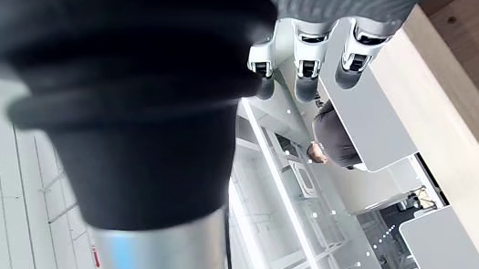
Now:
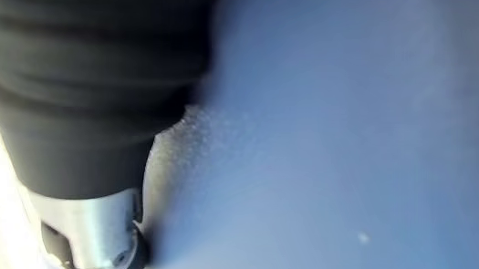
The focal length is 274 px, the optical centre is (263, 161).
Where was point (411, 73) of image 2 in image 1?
out of view
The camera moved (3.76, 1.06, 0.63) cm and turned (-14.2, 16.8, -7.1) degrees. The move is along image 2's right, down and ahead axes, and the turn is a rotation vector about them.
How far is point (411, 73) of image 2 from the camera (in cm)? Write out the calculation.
Same point in image 1: out of view, so can't triangulate
Estimated depth: about 5.2 cm
